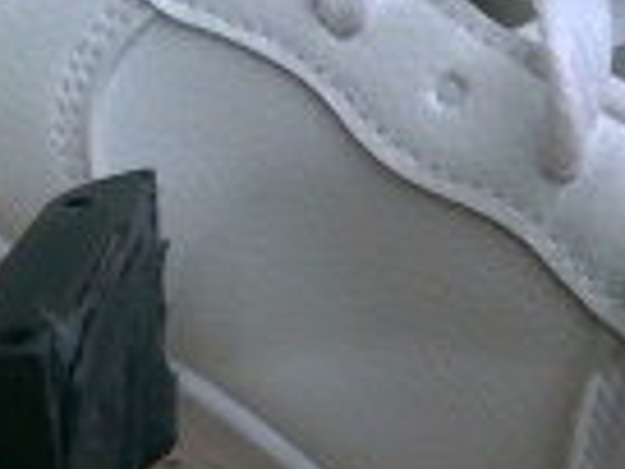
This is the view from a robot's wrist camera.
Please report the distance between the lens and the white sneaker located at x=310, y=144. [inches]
I'd estimate 5.0 in.
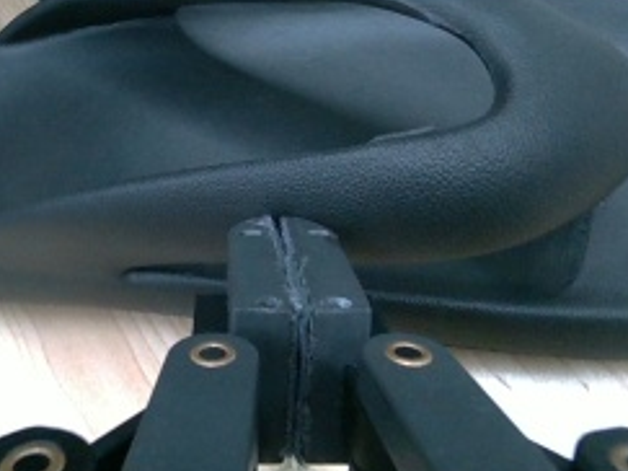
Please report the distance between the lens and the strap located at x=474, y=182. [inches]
I'd estimate 3.9 in.
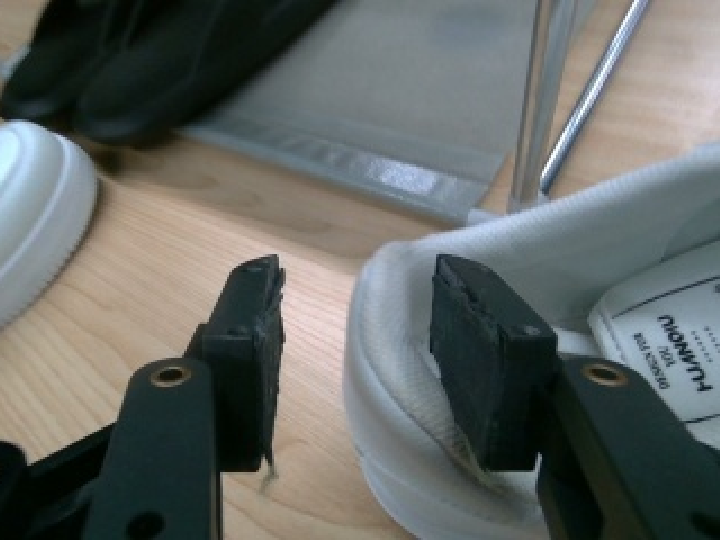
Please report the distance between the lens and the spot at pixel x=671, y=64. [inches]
I'd estimate 10.3 in.
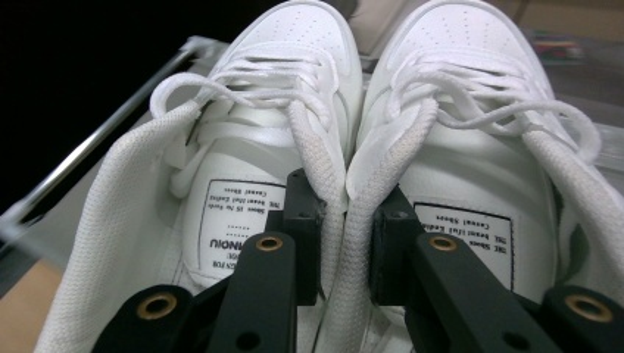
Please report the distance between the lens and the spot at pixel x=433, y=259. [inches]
I'd estimate 2.6 in.
